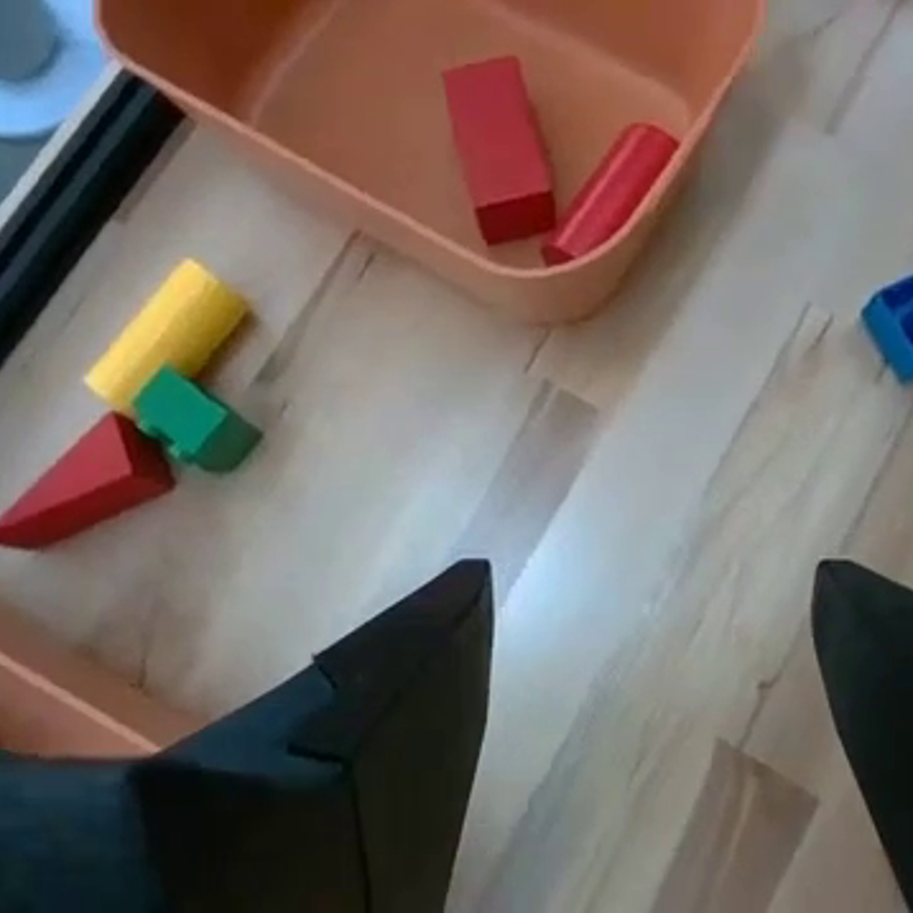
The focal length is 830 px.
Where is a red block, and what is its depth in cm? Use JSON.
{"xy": [485, 95], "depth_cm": 31.4}
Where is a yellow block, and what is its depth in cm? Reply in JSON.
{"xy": [187, 322], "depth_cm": 30.6}
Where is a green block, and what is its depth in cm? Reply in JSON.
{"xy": [207, 439], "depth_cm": 29.3}
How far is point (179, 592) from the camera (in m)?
0.310
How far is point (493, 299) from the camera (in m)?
0.299
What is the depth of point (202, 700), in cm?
30.1
